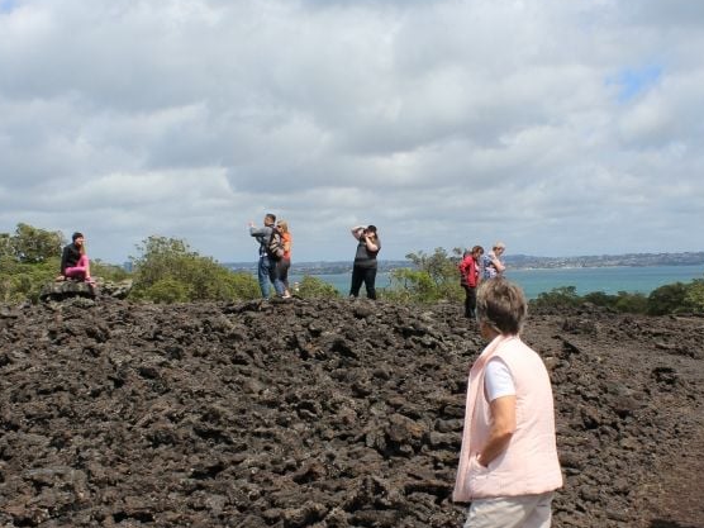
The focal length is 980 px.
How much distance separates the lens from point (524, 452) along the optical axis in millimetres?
4355

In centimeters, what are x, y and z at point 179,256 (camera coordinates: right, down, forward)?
(-523, -22, 3031)

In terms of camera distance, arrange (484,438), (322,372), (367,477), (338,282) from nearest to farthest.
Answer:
(484,438) < (367,477) < (322,372) < (338,282)

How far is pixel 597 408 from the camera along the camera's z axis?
11205 mm

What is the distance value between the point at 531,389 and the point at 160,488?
3563 mm

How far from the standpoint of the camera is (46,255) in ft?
93.1

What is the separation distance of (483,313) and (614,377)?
999 centimetres

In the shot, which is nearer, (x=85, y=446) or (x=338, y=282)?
(x=85, y=446)

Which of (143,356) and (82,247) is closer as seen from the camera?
(143,356)

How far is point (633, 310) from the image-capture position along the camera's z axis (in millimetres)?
40203

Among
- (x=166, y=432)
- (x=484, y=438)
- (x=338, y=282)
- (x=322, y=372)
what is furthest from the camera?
(x=338, y=282)

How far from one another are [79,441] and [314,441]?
6.23ft

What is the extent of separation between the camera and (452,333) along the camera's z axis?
14241mm

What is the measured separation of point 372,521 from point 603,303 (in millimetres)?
38537

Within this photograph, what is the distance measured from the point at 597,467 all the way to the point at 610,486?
0.56 metres

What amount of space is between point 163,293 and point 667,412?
1730cm

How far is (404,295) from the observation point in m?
31.4

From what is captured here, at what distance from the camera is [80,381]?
31.7 ft

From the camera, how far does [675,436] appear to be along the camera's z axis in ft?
36.4

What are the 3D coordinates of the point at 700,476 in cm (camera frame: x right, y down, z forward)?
(332, 203, 910)

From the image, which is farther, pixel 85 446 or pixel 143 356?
pixel 143 356

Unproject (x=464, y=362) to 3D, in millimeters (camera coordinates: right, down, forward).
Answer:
(1373, 1210, 11921)

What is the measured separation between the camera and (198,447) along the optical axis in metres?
7.93
